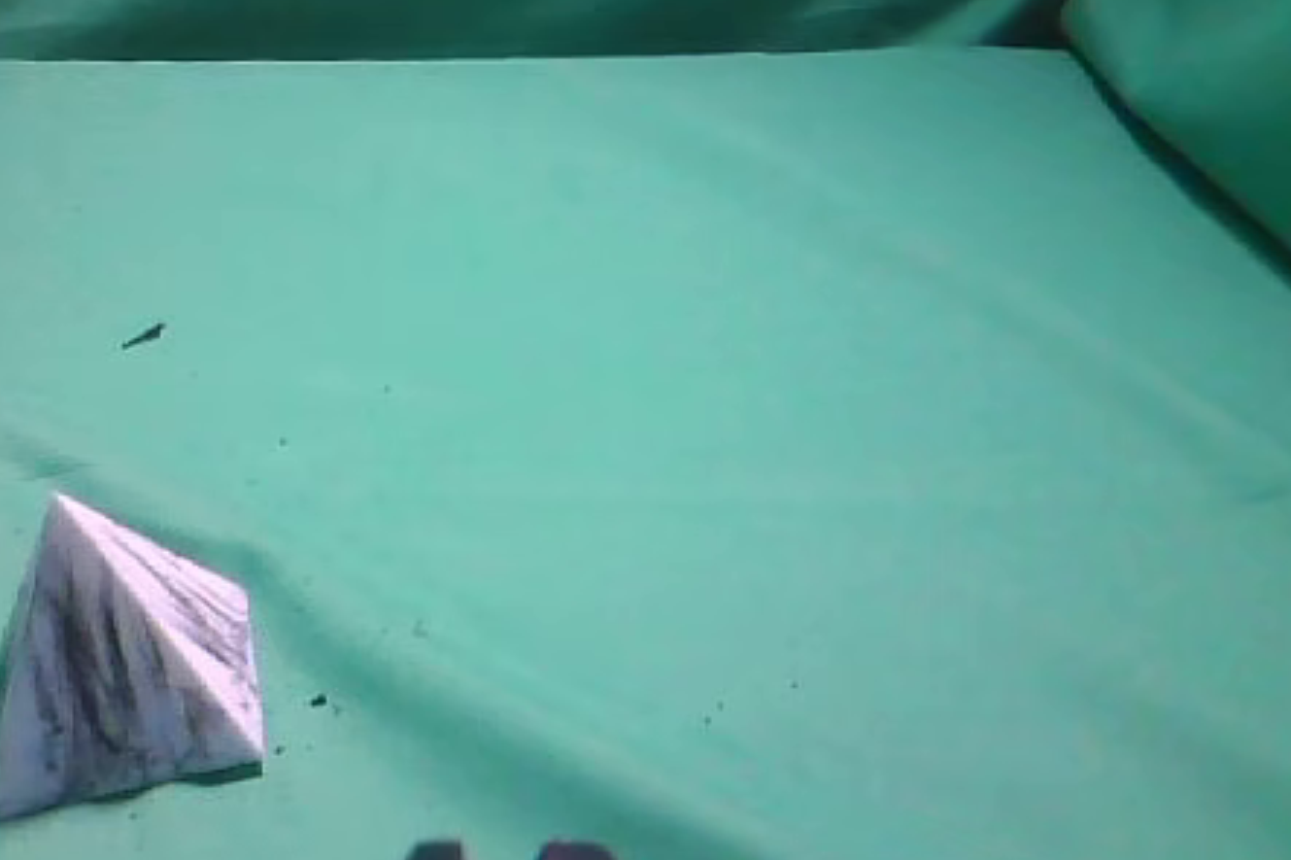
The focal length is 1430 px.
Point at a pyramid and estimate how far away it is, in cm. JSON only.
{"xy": [129, 674], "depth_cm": 31.0}
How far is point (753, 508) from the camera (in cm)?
39.3
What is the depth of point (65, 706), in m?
0.310
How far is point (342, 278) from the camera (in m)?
0.508
